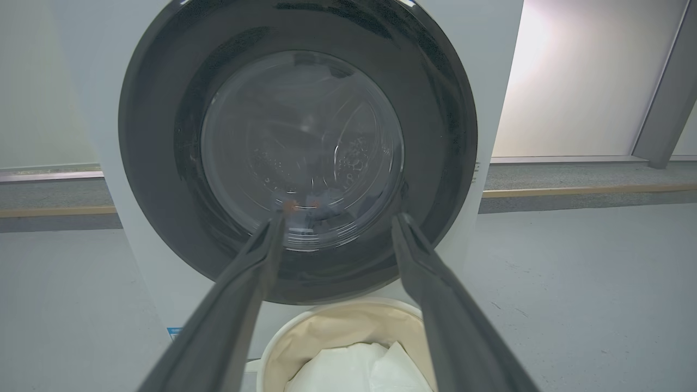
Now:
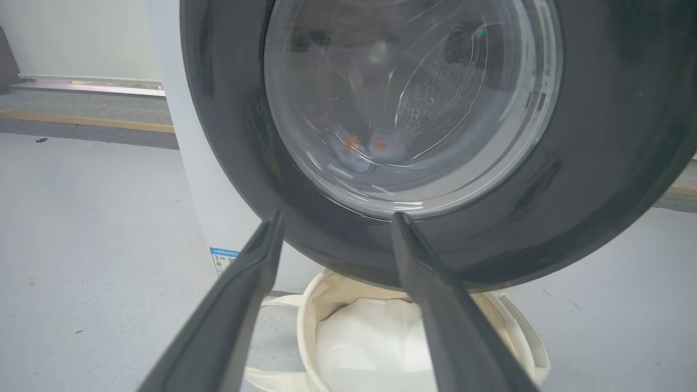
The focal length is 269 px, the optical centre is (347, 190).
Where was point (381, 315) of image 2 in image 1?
[344, 362]
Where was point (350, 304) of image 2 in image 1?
[313, 357]
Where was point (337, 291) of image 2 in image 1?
[299, 345]
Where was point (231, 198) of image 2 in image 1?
[183, 275]
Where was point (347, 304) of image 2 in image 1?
[311, 358]
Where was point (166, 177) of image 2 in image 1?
[118, 259]
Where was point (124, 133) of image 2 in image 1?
[71, 219]
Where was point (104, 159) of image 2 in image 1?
[49, 249]
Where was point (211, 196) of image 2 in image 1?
[163, 276]
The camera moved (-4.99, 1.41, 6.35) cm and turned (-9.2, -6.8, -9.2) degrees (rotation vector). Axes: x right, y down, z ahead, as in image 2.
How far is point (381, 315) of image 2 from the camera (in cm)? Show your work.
In image 1: (344, 362)
Lens distortion: small
With the camera's turn undone = (344, 362) rotated by (9.2, 6.8, 9.2) degrees = (353, 307)
Shift in x = 353 - 381 = -28 px
Pixels from centre = 353 - 347 = 6 px
Depth = (focal length × move right - pixels from centre × move ahead) / shift = (269 × (-4.99) - 6 × 6.35) / (-28) = (-1342.31 - 38.1) / (-28) = -1380.41 / (-28) = 49.3 cm
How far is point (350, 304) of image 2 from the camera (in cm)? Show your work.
In image 1: (313, 357)
Lens distortion: small
With the camera's turn undone = (313, 357) rotated by (9.2, 6.8, 9.2) degrees = (326, 296)
Shift in x = 326 - 350 = -24 px
Pixels from centre = 326 - 347 = -21 px
Depth = (focal length × move right - pixels from centre × move ahead) / shift = (269 × (-4.99) - (-21) × 6.35) / (-24) = (-1342.31 - (-133.35)) / (-24) = -1208.96 / (-24) = 50.4 cm
